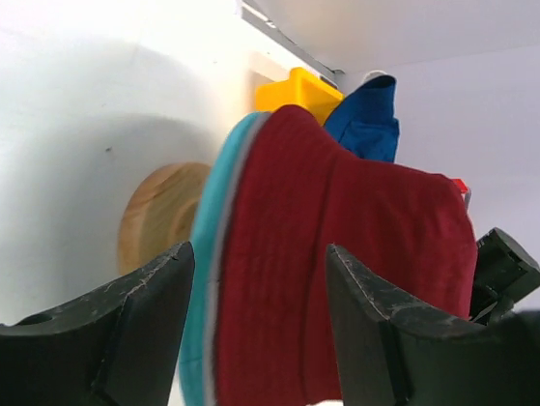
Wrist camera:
The surface at (8,159) is at a depth of 22.2 cm.
The surface at (492,8) appears at a camera distance of 56.3 cm.
The z-distance from the camera to the surface at (386,269) is 20.3 cm.
